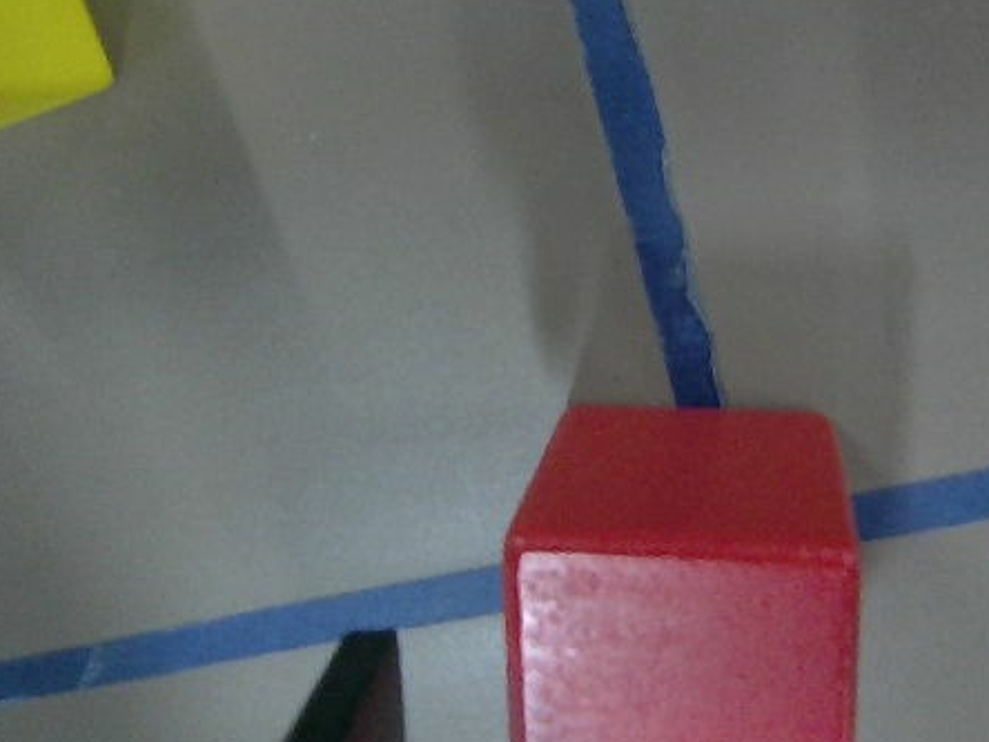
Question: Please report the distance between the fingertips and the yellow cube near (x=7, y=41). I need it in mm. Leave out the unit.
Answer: 140

